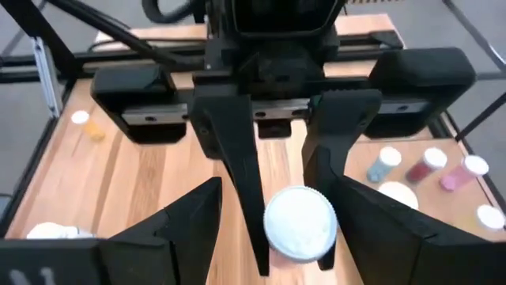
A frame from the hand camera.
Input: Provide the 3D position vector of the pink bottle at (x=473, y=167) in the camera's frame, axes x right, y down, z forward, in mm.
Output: (272, 29, 317)
